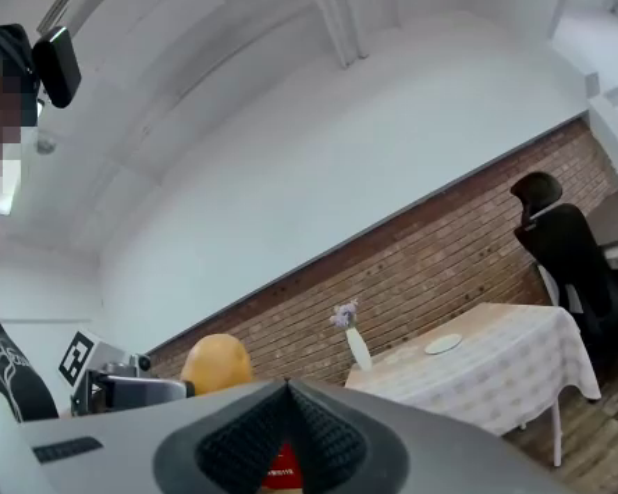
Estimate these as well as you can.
How much more distant from the viewpoint is the point at x=363, y=290 than the plate at x=446, y=343, in cm?
roughly 58.5 cm
Report the depth difference of the point at x=465, y=409 with respect to the point at x=152, y=415. I need it in cm.
roughly 37.8 cm
Need depth of the point at x=325, y=305 from the camera. I need it in cm.
roughly 136.7 cm
closer to camera: the point at x=382, y=320 or the point at x=255, y=233?
the point at x=382, y=320
What is the depth value of the point at x=247, y=412, in cm?
roughly 6.3 cm
